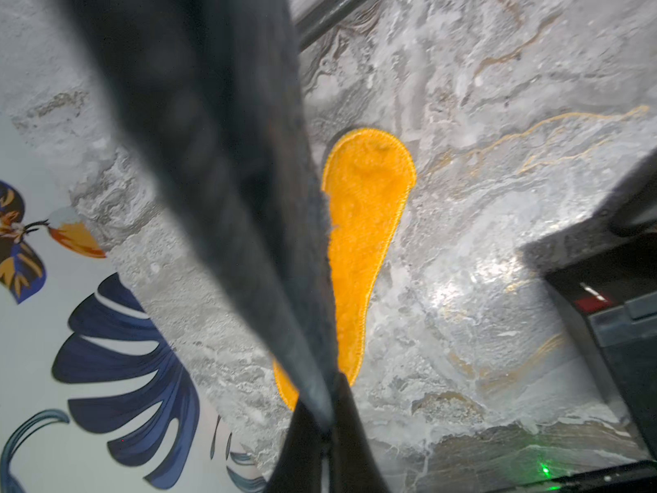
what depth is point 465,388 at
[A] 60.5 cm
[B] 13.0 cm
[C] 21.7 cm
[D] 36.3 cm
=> [C] 21.7 cm
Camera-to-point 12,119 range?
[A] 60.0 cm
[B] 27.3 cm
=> [B] 27.3 cm
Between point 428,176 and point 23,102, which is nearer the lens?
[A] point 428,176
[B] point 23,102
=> [A] point 428,176
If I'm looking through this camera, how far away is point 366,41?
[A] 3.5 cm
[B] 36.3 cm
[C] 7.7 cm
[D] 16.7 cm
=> [D] 16.7 cm
